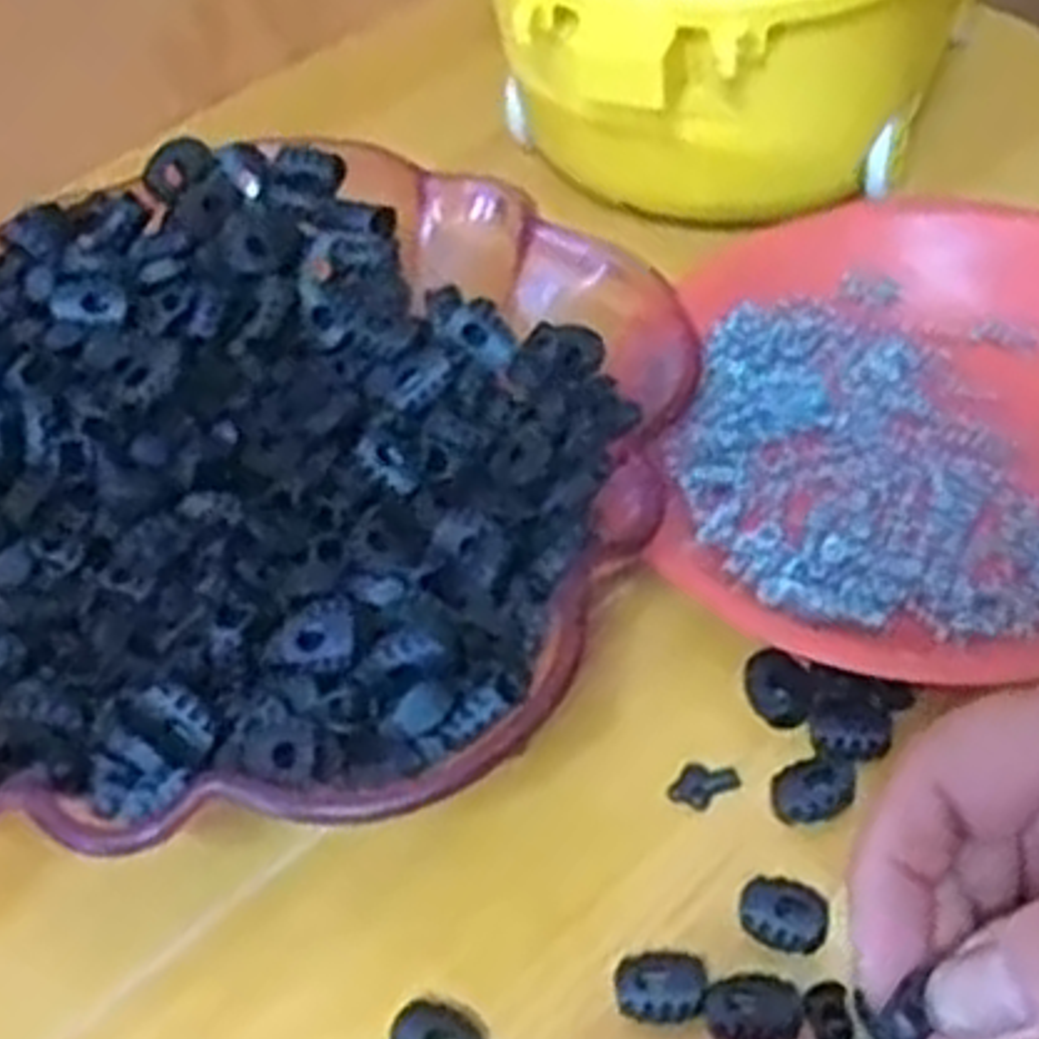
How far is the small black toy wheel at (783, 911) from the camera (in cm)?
39.0
